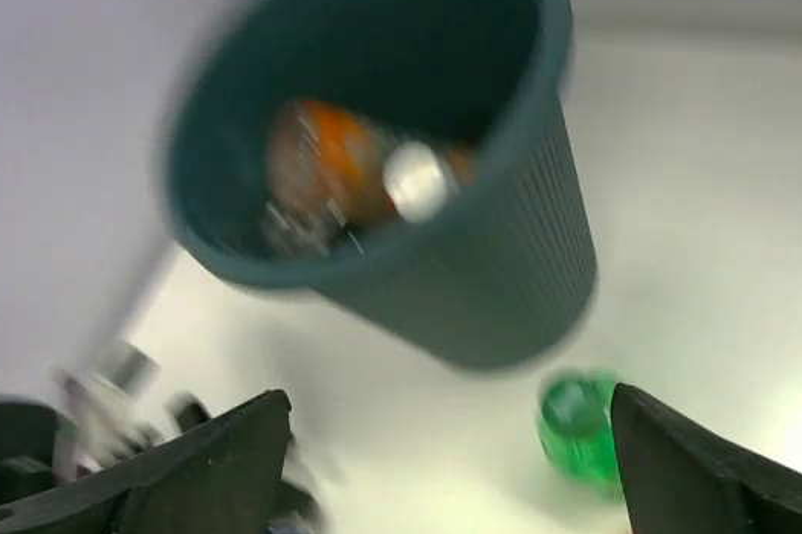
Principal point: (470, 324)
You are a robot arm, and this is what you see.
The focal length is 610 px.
**Find x, y, z, in mm, such that the green bottle is at the fingertip point plus (x, y, z) along the camera axes x right, y down, z forward.**
(53, 19, 128)

